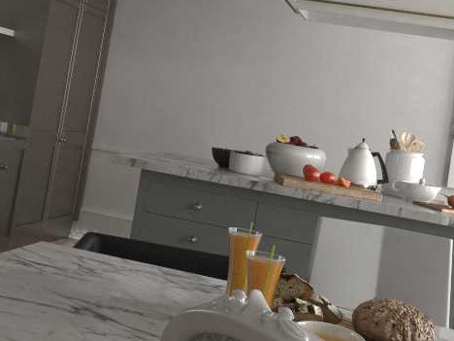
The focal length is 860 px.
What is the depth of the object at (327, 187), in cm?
357.9
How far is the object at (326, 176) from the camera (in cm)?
356.9
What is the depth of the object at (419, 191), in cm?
376.2
